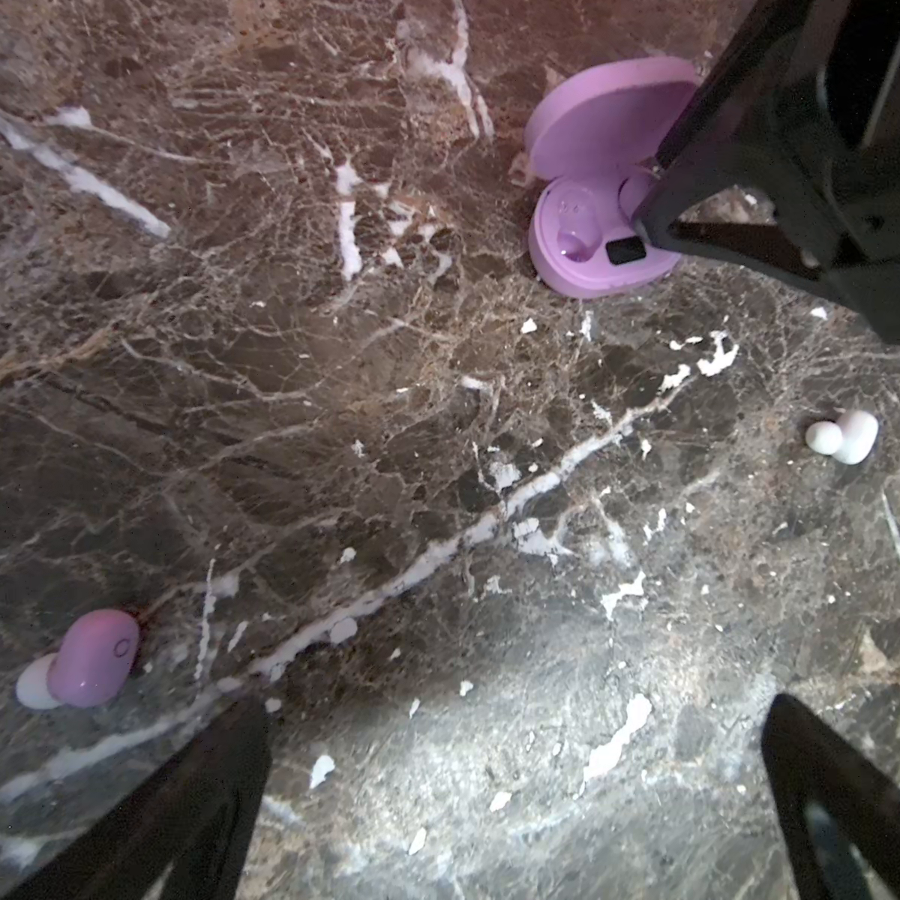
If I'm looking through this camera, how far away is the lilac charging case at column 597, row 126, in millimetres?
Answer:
Around 156 mm.
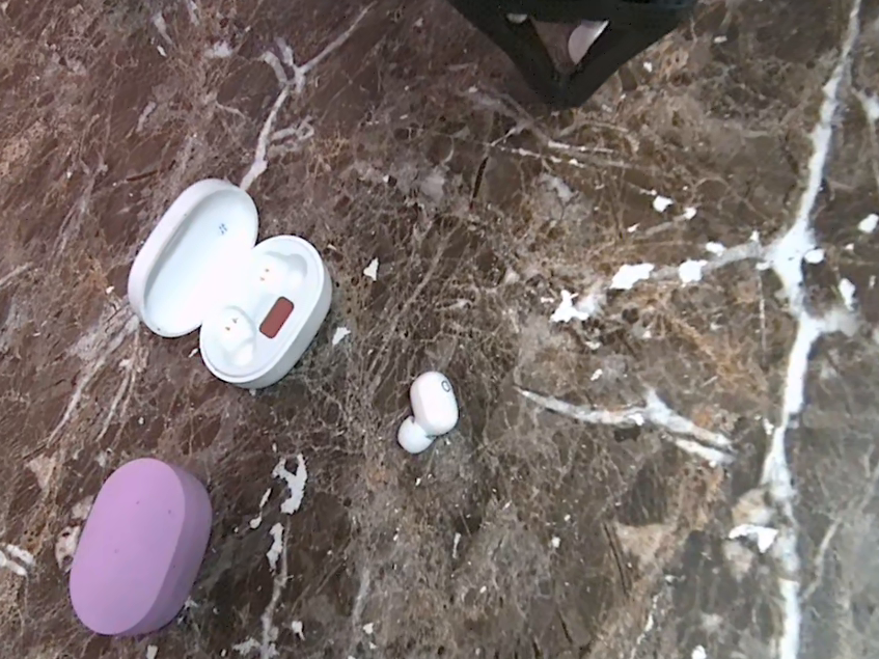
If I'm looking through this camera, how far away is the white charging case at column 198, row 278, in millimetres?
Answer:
Around 266 mm.
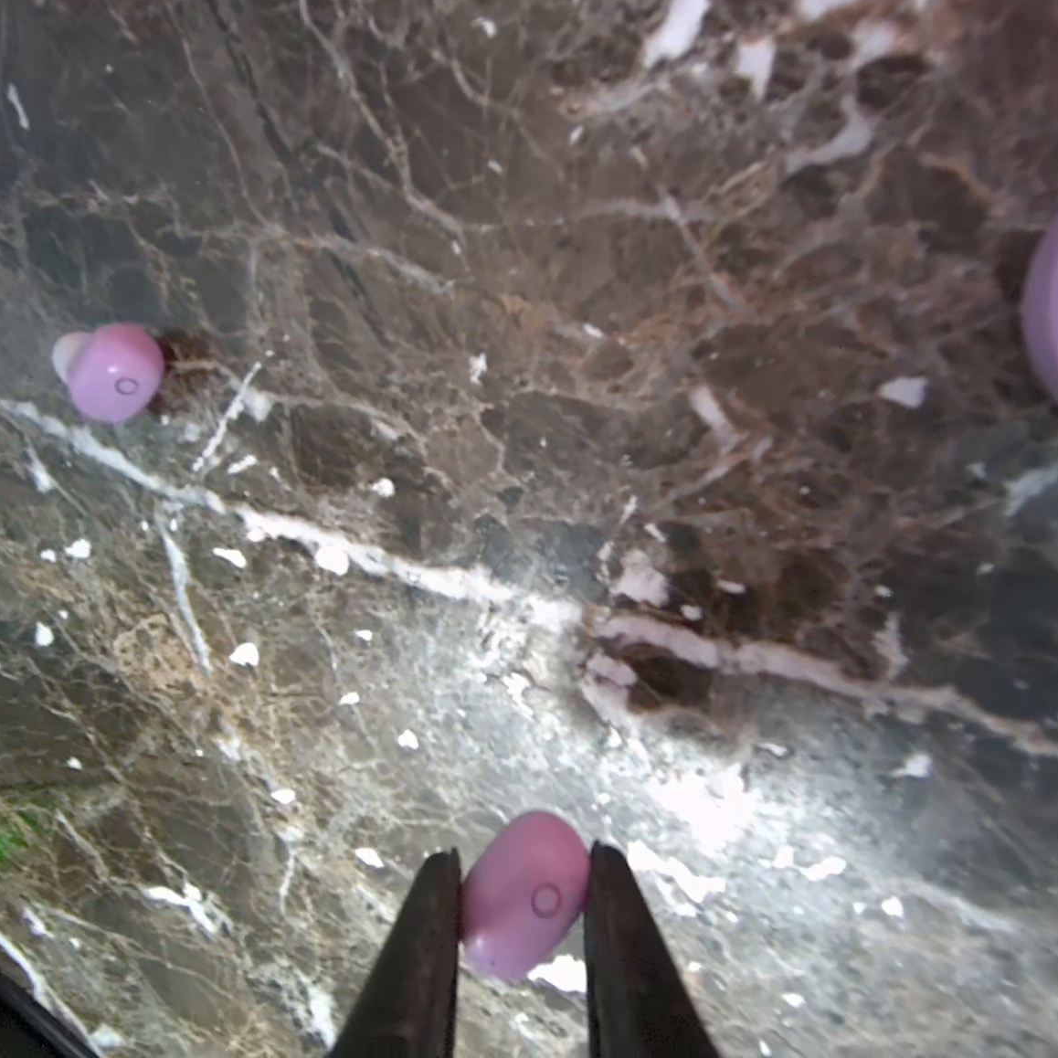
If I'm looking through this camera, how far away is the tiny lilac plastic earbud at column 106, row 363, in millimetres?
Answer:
Around 128 mm.
